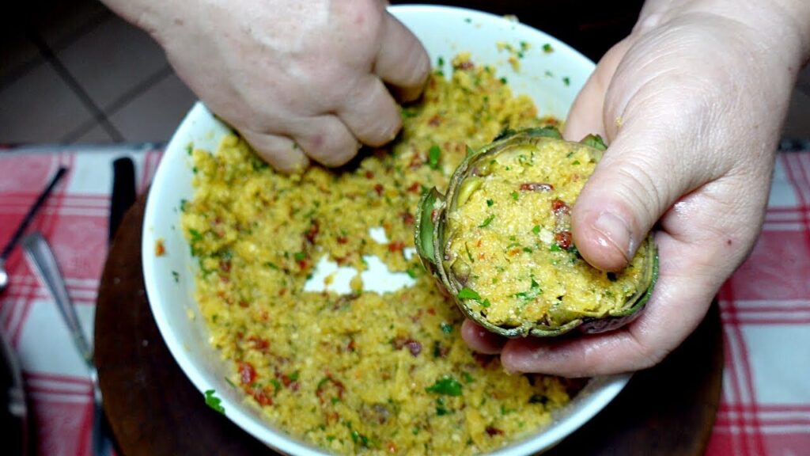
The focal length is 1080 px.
the artichoke at column 527, row 241 breadth: 8.6 cm
the metal fork at column 73, row 326 depth from viewpoint: 57.3 cm
